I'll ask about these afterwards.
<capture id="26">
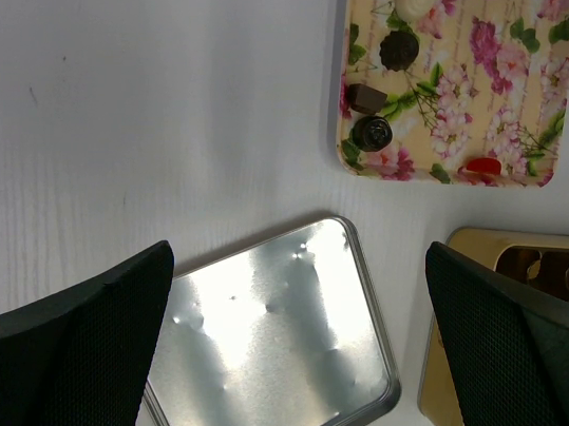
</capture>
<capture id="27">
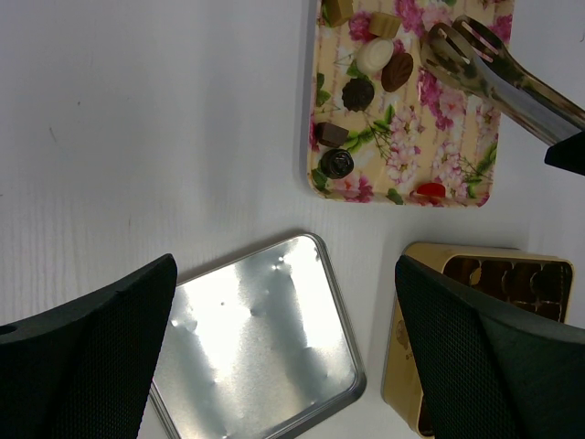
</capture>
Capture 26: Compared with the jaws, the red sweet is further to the right in the image.
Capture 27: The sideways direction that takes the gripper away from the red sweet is left.
